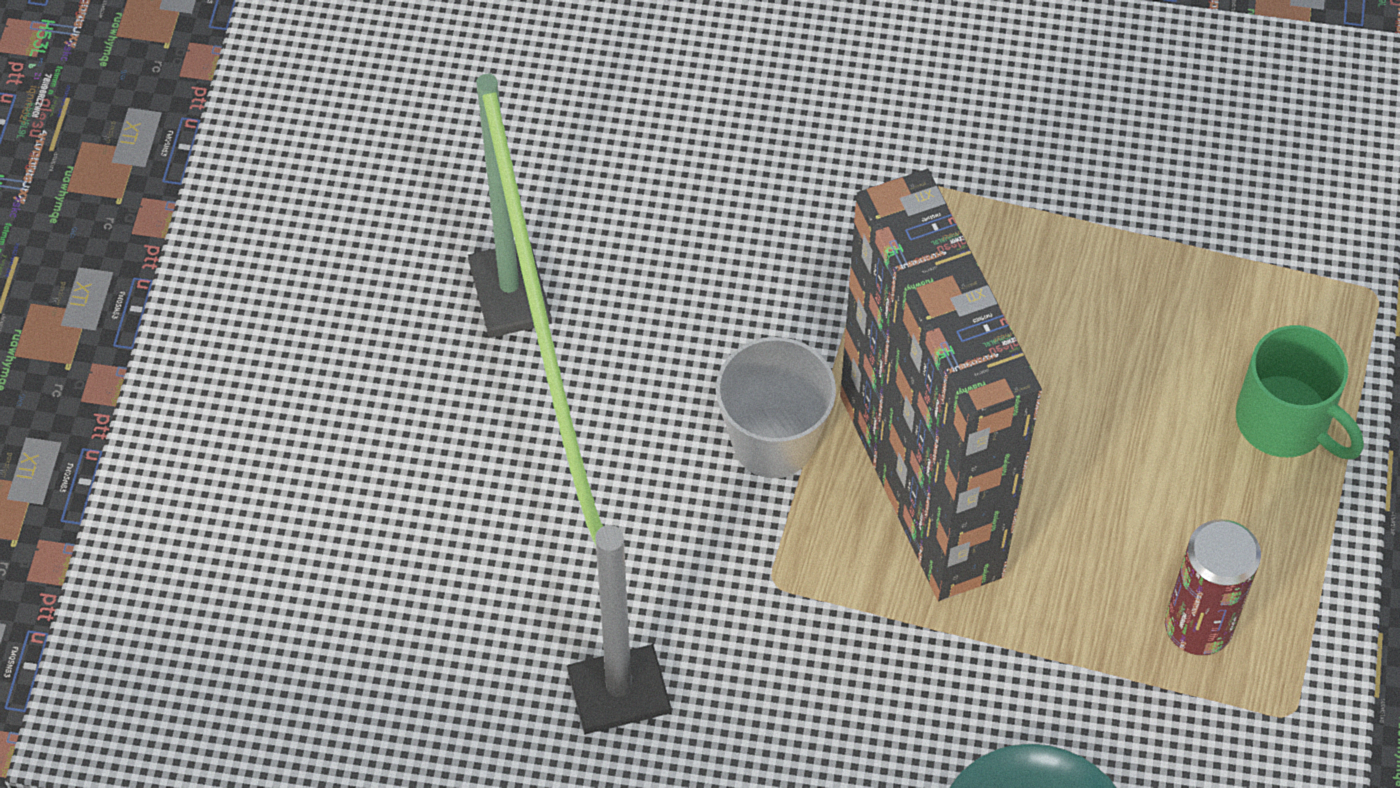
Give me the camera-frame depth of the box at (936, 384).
Roughly 2.08 metres.
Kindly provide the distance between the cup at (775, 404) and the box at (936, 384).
Roughly 0.30 metres.
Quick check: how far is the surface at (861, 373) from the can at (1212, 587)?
Roughly 0.32 metres.
